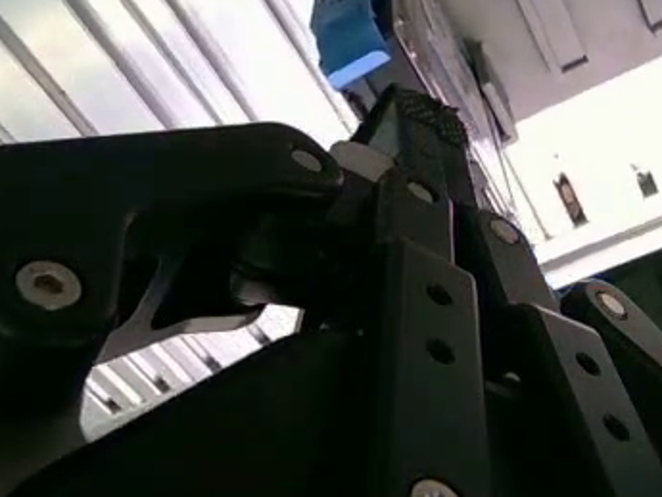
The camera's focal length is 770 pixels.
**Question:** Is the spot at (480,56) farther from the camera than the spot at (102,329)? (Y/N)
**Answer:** Y

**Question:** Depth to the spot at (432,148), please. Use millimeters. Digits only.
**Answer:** 145

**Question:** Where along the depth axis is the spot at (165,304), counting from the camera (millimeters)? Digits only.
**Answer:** 105

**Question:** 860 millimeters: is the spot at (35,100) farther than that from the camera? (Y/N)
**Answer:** N

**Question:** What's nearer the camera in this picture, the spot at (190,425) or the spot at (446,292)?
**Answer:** spot at (190,425)

